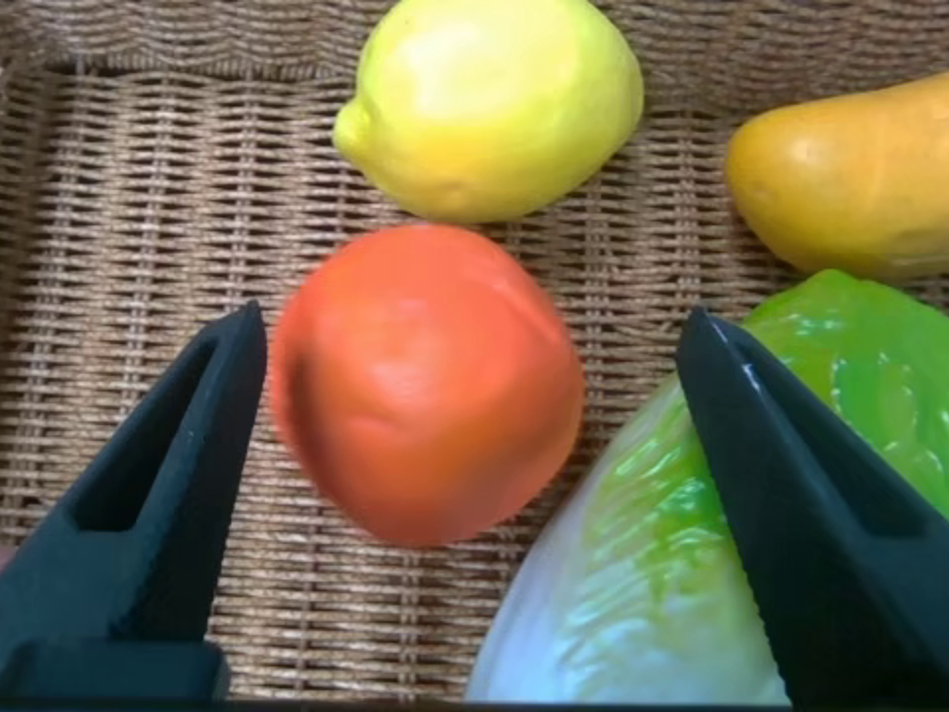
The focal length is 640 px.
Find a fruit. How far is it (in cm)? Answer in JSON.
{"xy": [491, 111], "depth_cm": 16.0}
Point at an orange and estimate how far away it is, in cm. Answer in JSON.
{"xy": [430, 382], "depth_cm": 12.5}
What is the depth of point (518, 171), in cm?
17.1
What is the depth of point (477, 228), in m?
0.214
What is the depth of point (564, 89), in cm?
16.1
